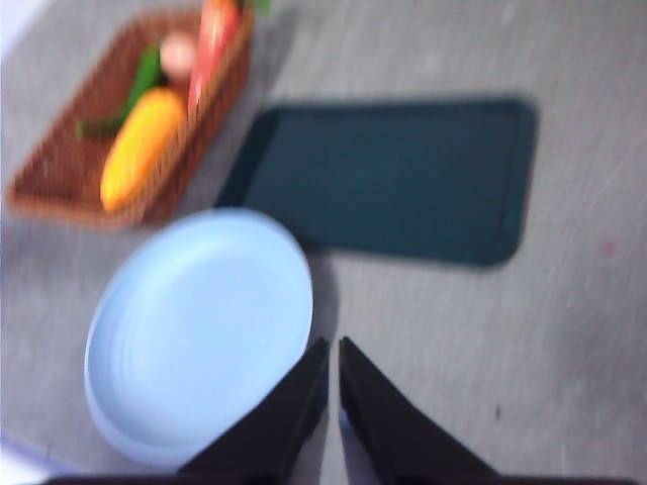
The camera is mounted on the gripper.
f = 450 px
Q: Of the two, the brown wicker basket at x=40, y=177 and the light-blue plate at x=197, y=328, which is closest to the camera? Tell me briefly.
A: It's the light-blue plate.
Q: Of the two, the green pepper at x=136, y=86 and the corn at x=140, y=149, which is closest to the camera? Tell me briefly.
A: It's the corn.
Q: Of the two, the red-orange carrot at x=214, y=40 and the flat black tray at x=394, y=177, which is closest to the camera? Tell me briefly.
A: It's the flat black tray.
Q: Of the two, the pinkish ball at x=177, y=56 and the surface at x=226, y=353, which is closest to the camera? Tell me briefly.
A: It's the surface at x=226, y=353.
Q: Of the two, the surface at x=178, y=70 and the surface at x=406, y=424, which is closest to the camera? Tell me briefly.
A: It's the surface at x=406, y=424.
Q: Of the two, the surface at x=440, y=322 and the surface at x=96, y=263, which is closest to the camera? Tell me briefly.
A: It's the surface at x=440, y=322.
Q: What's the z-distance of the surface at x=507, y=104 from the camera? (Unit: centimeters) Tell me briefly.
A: I'd estimate 37.1 centimeters.
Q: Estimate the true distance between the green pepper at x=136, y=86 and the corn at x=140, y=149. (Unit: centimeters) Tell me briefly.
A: I'd say 13.4 centimeters.
